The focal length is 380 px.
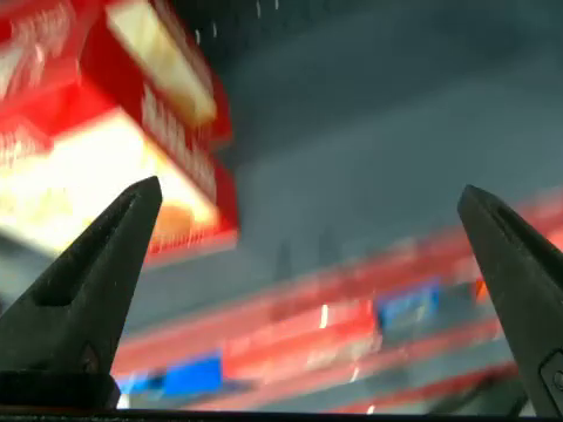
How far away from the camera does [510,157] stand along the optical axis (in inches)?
12.08

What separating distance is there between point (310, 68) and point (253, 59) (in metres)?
0.07

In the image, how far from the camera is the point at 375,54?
0.39 m

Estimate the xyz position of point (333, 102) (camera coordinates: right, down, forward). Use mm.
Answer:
(52, -108, 382)

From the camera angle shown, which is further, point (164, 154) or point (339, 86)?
point (339, 86)

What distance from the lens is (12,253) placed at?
1.400 ft

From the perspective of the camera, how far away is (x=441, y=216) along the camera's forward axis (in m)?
0.30

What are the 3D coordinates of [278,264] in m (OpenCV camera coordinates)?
(-0.002, 0.045, 0.326)

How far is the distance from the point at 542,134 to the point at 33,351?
361 millimetres

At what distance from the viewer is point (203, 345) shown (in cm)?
31.6

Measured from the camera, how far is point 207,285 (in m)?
0.34

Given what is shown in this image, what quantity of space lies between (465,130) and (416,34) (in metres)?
0.13

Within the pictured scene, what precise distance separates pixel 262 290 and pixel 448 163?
0.619 ft

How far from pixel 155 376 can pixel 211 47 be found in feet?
1.14

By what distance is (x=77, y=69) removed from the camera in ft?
0.62

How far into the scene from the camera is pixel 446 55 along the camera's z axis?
367 mm

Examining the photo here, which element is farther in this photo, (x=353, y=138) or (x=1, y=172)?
(x=353, y=138)

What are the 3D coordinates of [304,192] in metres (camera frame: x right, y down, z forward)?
(0.021, -0.016, 0.348)

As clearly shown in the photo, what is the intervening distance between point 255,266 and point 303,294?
0.05 meters

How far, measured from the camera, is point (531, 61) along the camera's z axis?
33.8 cm

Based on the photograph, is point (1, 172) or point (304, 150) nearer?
point (1, 172)
